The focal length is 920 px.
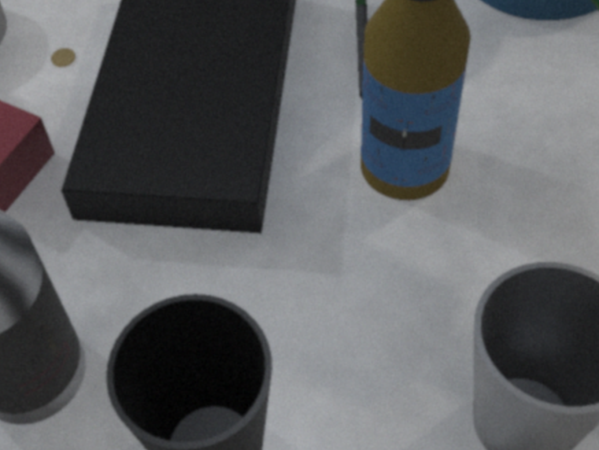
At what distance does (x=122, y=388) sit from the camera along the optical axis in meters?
0.42

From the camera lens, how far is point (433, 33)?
476 millimetres

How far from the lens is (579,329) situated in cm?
46.2

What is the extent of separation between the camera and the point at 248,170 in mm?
557

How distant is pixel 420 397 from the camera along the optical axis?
51.0cm

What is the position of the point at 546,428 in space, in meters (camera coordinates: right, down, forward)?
(0.108, 0.089, 0.421)

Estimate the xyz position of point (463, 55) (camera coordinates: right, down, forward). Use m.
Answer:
(0.087, -0.090, 0.493)

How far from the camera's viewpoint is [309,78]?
0.64 metres

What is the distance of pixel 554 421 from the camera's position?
1.347 ft

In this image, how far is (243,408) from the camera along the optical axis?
493 millimetres

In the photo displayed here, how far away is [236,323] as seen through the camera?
0.43 metres
